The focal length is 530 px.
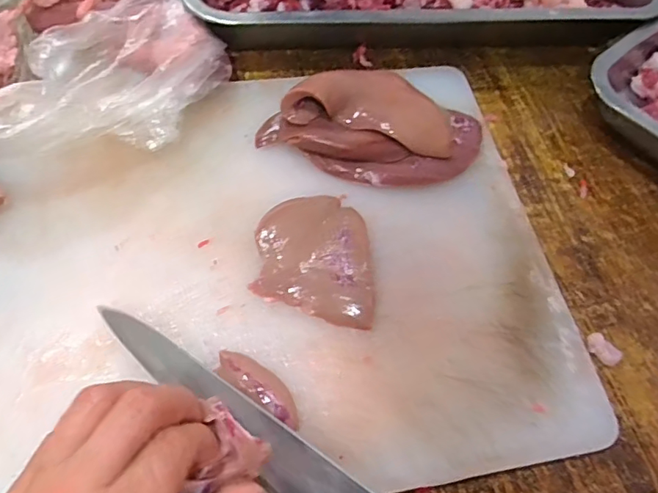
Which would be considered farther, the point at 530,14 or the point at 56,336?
the point at 530,14

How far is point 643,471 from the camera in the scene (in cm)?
28.7

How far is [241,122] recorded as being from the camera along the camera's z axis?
1.228 feet

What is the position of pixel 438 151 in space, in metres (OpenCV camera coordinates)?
(0.076, -0.065, 0.363)

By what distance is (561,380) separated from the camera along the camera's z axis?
0.298 m

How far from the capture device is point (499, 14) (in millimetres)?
423

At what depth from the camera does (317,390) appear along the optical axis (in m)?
0.285

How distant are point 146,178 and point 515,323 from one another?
246 millimetres

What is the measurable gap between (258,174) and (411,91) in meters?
0.126

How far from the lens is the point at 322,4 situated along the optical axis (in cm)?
41.5

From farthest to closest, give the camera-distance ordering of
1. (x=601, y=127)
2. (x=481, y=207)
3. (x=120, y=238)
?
(x=601, y=127), (x=481, y=207), (x=120, y=238)

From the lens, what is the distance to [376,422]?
0.914 ft

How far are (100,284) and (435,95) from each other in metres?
0.282

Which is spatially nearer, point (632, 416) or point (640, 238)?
point (632, 416)

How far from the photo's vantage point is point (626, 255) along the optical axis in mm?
356

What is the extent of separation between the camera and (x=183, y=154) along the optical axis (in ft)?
1.157

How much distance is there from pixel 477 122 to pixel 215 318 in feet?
0.757

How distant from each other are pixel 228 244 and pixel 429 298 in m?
0.127

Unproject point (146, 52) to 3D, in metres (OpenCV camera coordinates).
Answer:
(-0.130, -0.138, 0.375)

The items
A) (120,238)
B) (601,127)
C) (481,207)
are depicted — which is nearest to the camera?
(120,238)

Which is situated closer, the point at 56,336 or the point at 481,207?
the point at 56,336

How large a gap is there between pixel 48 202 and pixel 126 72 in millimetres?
103

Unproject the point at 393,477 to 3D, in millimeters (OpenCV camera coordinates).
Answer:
(32, 115, 264)
